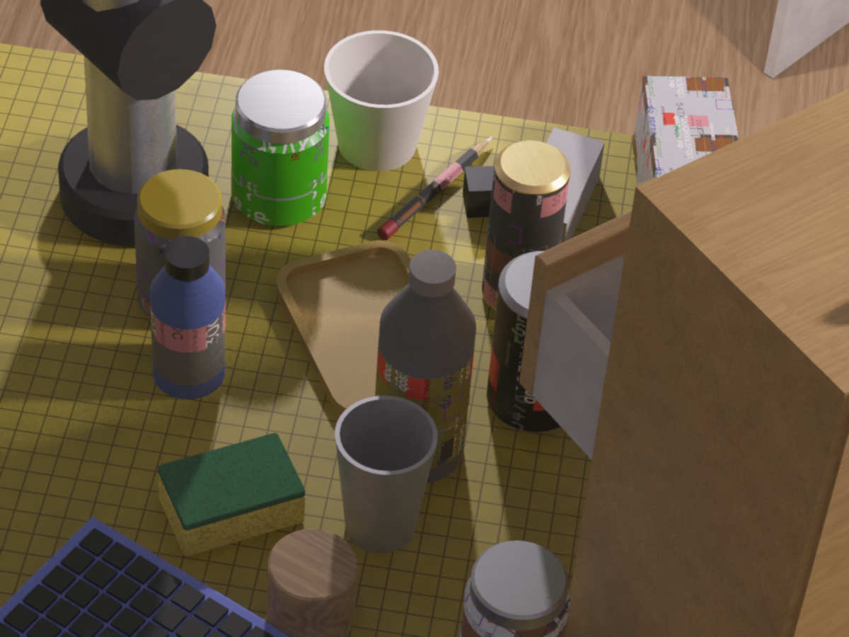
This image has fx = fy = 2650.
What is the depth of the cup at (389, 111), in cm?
199.7
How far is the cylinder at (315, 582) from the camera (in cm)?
166.7
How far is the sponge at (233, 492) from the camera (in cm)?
177.3
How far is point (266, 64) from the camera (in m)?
3.170
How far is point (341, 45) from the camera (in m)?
1.995
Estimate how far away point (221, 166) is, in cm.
201.0
